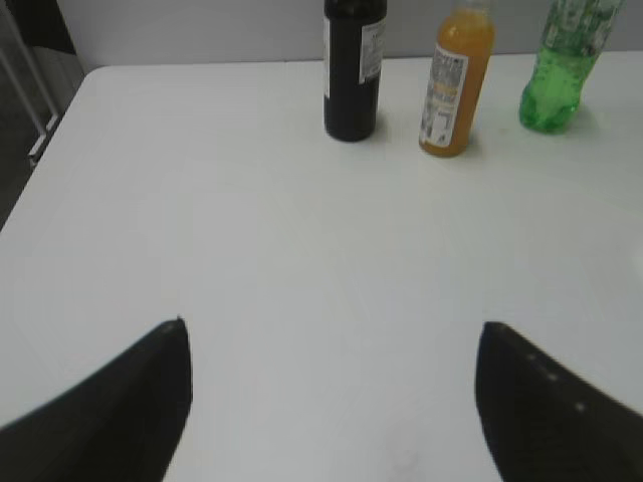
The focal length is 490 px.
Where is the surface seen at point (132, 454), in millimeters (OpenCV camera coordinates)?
(-34, 41, 90)

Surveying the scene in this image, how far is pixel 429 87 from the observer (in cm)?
49.3

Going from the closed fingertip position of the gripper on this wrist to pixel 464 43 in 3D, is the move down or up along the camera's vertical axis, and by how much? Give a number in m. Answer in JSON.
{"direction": "up", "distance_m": 0.195}

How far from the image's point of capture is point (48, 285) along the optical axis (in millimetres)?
411

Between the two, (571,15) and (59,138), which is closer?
(571,15)

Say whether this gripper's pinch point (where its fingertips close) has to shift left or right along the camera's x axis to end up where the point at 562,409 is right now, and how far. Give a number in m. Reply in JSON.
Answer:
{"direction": "right", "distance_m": 0.037}

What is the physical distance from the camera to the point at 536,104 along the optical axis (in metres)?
0.544

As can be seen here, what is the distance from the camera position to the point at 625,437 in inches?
2.82

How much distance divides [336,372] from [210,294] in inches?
4.80

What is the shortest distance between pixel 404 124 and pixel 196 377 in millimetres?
364

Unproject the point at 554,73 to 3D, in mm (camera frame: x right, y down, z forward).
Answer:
(239, -155, 512)

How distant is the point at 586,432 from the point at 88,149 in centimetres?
55.9

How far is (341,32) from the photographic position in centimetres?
45.6

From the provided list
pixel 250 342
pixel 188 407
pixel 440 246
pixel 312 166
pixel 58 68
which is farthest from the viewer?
pixel 58 68

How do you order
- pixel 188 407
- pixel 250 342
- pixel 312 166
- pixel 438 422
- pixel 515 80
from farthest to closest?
pixel 515 80 > pixel 312 166 > pixel 250 342 > pixel 438 422 > pixel 188 407

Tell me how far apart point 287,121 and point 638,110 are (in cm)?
41.3

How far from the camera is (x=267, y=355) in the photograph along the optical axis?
1.200ft

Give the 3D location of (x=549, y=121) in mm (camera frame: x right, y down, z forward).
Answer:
(250, -114, 547)

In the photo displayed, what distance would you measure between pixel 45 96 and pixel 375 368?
2.563 feet

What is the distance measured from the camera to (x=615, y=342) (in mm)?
373

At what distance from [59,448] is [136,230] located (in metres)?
0.408

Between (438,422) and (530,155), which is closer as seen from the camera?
(438,422)

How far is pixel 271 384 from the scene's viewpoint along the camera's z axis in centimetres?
35.0

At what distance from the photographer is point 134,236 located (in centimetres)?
44.9

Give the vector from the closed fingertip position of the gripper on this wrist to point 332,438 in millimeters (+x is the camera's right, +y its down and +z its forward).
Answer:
(4, 104, 205)

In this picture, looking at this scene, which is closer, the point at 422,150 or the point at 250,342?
the point at 250,342

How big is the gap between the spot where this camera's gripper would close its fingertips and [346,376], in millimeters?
246
